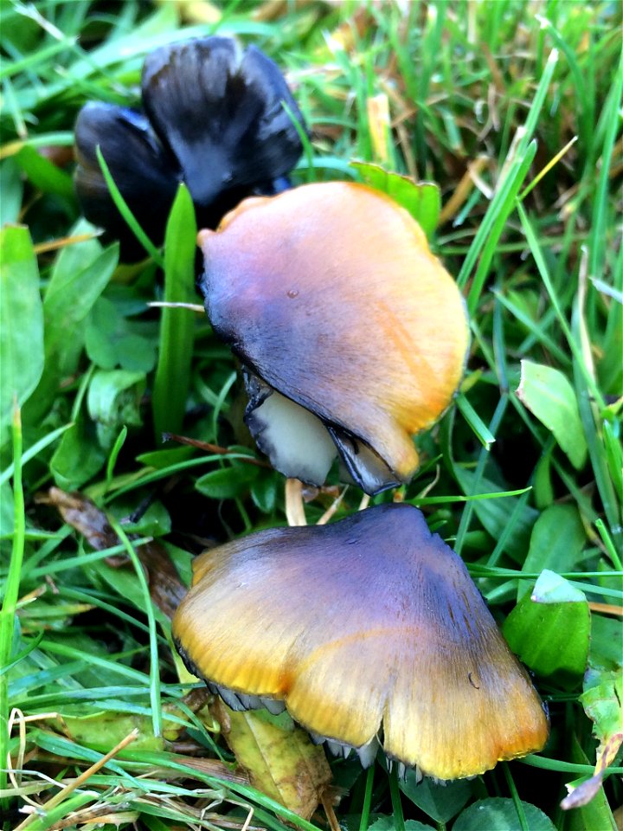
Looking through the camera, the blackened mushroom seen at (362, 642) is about 12.2cm away.
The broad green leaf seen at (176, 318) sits 15.8cm from the camera.
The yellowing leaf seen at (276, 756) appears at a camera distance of 13.6cm.
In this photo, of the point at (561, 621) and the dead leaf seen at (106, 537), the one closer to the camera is the point at (561, 621).
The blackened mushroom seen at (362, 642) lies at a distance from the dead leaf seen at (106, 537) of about 5.1cm.
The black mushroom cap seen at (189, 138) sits 16.4cm from the camera.
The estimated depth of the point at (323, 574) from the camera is 12.7cm.
